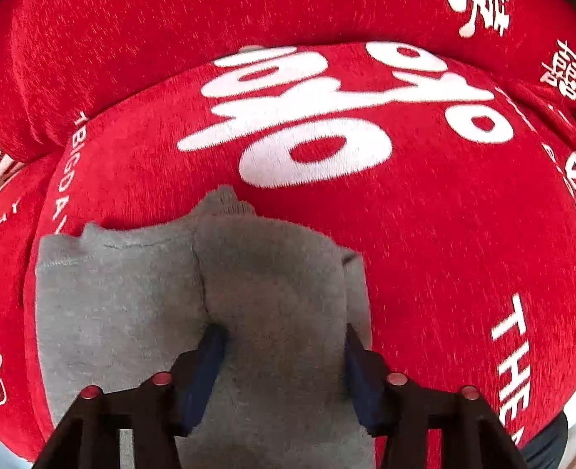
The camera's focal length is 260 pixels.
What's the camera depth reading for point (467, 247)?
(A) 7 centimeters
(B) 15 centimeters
(B)
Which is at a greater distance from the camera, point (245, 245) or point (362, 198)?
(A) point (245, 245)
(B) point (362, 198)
(B)
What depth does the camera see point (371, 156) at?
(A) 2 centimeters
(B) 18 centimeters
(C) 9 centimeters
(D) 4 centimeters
(B)
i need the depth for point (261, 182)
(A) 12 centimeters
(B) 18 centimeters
(B)
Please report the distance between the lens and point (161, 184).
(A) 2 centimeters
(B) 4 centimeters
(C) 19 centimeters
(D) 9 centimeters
(C)
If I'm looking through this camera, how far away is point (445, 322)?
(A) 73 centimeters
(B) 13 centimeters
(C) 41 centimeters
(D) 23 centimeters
(B)
